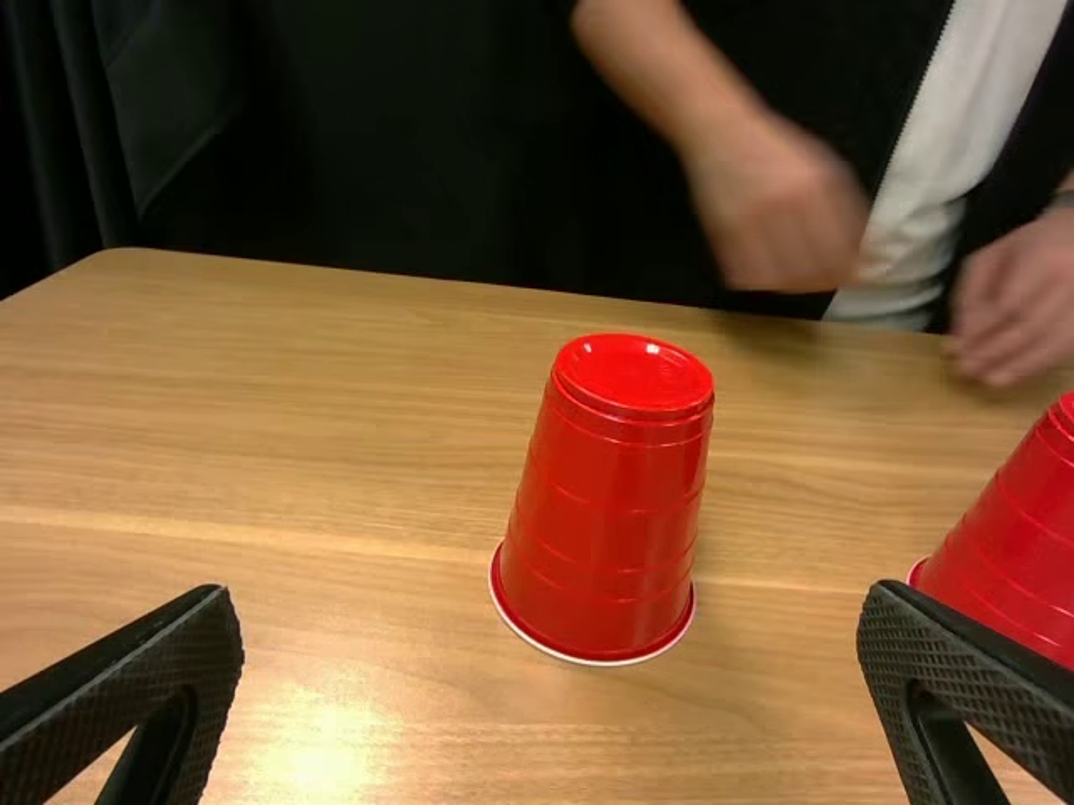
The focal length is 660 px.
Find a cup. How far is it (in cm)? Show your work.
Position in the image: (594, 554)
Edges: (585, 661), (616, 334)
Size in pixels = √((616 - 585)² + (661 - 334)²) = 328 px
Physical size ≈ 13.4 cm
Distance from the camera = focal length × physical size / size in pixels = 660 × 13.4 / 328 = 27.0 cm
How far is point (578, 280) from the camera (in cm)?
68.0
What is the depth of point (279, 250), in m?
0.697
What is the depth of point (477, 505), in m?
0.343
